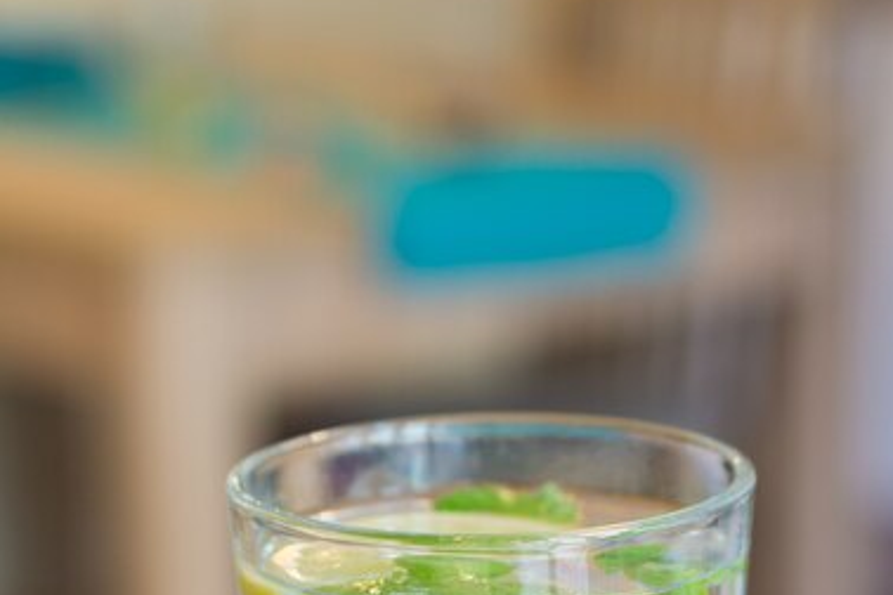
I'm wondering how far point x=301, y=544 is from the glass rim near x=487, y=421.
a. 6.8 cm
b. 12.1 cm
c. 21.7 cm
a. 6.8 cm
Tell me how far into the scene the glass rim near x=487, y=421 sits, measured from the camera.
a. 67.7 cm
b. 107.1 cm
a. 67.7 cm
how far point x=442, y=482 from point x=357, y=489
1.6 cm.
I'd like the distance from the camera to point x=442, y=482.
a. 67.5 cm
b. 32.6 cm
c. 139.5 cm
a. 67.5 cm
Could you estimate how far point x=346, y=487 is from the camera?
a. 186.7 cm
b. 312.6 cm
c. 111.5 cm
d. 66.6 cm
d. 66.6 cm
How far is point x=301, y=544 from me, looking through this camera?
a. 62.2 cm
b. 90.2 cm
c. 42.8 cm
a. 62.2 cm
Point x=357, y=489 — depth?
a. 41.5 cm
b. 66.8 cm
b. 66.8 cm
